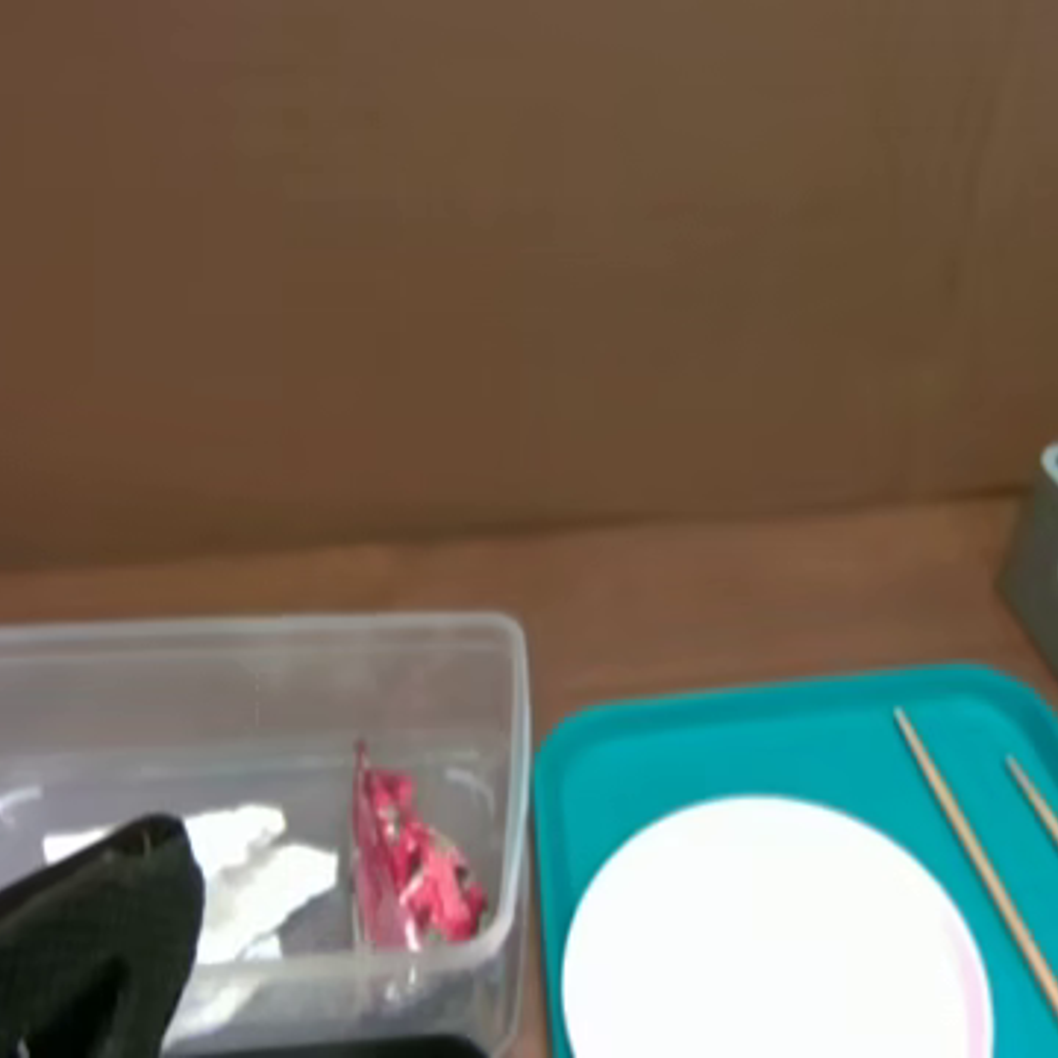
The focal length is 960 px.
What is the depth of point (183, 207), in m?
0.537
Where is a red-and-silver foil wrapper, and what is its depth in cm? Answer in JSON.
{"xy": [418, 894], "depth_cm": 42.9}
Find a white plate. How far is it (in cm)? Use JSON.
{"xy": [765, 938], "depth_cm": 44.9}
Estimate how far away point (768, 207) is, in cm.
58.3
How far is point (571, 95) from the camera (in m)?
0.529
